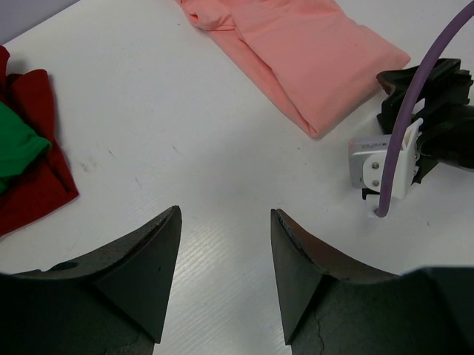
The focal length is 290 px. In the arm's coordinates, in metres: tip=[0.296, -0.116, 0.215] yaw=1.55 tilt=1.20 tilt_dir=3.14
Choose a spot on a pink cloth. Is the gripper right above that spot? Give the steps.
Pink cloth: at (315, 62)
Spot straight below the gripper: (240, 248)
Error right in the image ≈ 0.101 m
Error up in the image ≈ 0.245 m
Image right, in the arm's axes = (cos(yaw), sin(yaw)) = (cos(1.55), sin(1.55)) = (0.021, 1.000)
Image up, in the arm's axes = (-sin(yaw), cos(yaw)) = (-1.000, 0.021)
Move = error right × image right + error up × image up = 0.101 × (0.021, 1.000) + 0.245 × (-1.000, 0.021) = (-0.243, 0.106) m
Goal = tip + move = (0.296, -0.116) + (-0.243, 0.106) = (0.053, -0.010) m
Length of the move = √((-0.243)² + 0.106²) = 0.265 m
Lined up (within 0.02 m)? 0.265 ≥ 0.02, so no
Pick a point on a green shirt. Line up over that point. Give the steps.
Green shirt: at (20, 143)
Spot straight below the gripper: (240, 248)
Error right in the image ≈ -0.260 m
Error up in the image ≈ 0.116 m
Image right, in the arm's axes = (cos(yaw), sin(yaw)) = (cos(1.55), sin(1.55)) = (0.021, 1.000)
Image up, in the arm's axes = (-sin(yaw), cos(yaw)) = (-1.000, 0.021)
Move = error right × image right + error up × image up = -0.260 × (0.021, 1.000) + 0.116 × (-1.000, 0.021) = (-0.121, -0.258) m
Goal = tip + move = (0.296, -0.116) + (-0.121, -0.258) = (0.175, -0.374) m
Length of the move = √((-0.121)² + (-0.258)²) = 0.285 m
Lined up before moving (within 0.02 m)? 0.285 ≥ 0.02, so no
